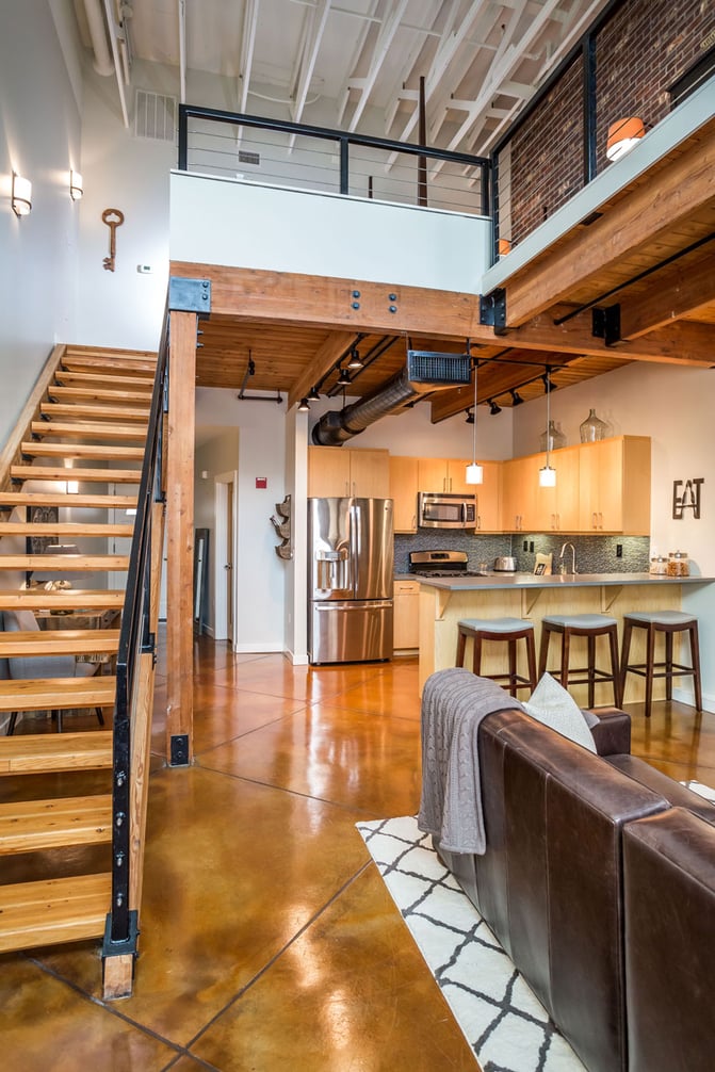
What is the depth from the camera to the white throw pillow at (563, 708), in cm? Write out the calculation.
Opposite edges: (526, 701), (596, 752)
Physical span across the line of sight ≈ 31.9 cm
Span in pixels = sqrt((596 - 526)^2 + (752 - 701)^2) = 87 px
Focal length ≈ 600 px
Depth = focal length * physical span / span in pixels = 600 * 31.9 / 87 = 220.0 cm
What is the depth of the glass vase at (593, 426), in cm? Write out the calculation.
Opposite edges: (593, 408), (593, 442)
Physical span across the line of sight ≈ 33.1 cm
Span in pixels = 442 - 408 = 34 px
Depth = focal length * physical span / span in pixels = 600 * 33.1 / 34 = 584.1 cm
